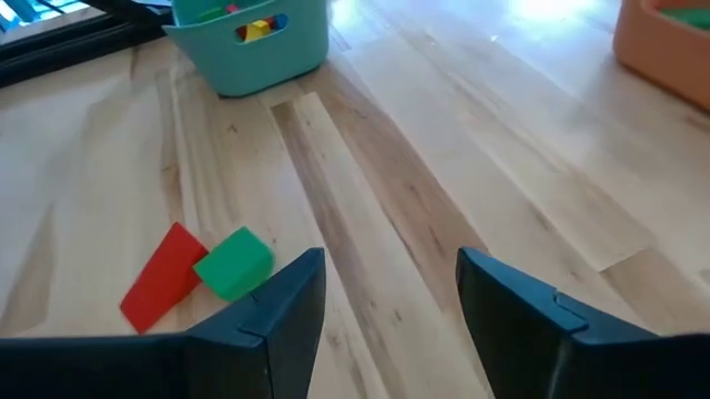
### The red block at <166, 282> less wide than 44 mm? Yes or no?
Yes.

### Compute the real length of the red block at <166, 282>. Use millimeters. Just the number.
64

### Camera-to-green block at <233, 269> range, in millimeters? Just the number.
210

